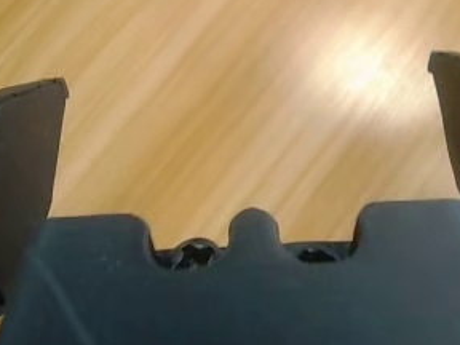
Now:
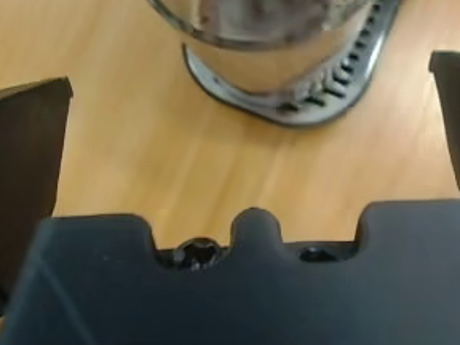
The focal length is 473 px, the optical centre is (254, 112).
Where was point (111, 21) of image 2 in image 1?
out of view
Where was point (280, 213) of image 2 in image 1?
out of view
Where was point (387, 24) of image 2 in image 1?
out of view
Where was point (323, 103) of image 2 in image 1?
out of view
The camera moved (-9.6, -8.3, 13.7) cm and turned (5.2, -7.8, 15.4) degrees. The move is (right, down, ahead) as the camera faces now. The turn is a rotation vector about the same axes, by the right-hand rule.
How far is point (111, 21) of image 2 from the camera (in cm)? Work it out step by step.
In image 1: out of view, so can't triangulate
Depth by eye ≈ 23.8 cm
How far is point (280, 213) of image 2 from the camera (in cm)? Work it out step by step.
In image 1: out of view, so can't triangulate
Depth by eye ≈ 21.2 cm
